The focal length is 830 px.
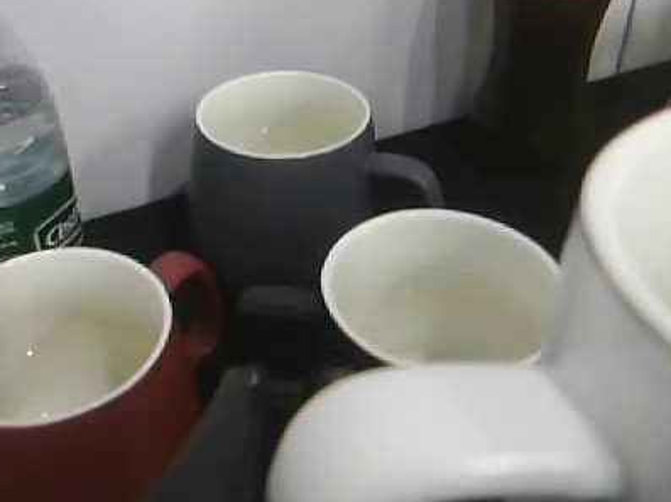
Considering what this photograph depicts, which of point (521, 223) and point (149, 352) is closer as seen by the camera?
point (149, 352)

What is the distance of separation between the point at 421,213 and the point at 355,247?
0.097 feet

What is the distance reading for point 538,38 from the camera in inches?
16.48

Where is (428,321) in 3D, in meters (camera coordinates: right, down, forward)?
(0.034, 0.026, 0.315)

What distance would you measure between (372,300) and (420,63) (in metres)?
0.211

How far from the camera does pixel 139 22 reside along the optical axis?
0.371 m

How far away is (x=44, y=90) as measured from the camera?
0.307 meters

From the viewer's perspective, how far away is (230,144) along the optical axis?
1.212 feet

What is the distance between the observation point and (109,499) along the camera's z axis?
0.244 meters

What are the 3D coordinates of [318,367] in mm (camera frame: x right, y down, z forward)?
(-6, 39, 284)

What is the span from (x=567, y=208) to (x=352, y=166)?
0.474ft

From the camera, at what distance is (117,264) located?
274 mm

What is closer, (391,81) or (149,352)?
(149,352)

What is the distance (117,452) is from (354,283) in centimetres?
9.8

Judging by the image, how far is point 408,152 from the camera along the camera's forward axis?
48.0 cm

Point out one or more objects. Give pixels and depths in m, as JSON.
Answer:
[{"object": "red mug", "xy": [51, 396], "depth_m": 0.292}]

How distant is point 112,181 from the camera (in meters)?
0.413
